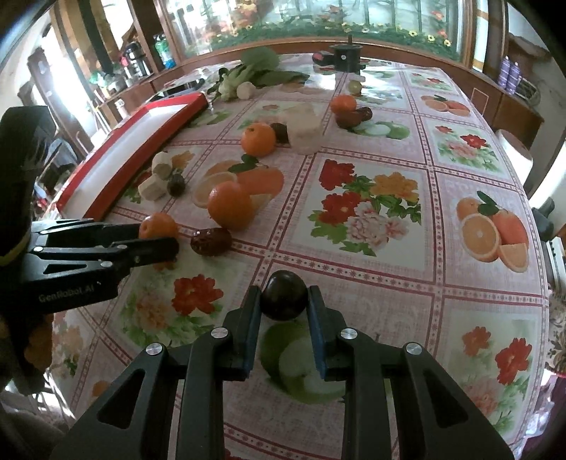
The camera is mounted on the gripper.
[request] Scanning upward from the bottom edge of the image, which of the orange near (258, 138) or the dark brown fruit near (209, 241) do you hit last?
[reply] the orange
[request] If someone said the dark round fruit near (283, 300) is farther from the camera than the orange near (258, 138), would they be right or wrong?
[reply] wrong
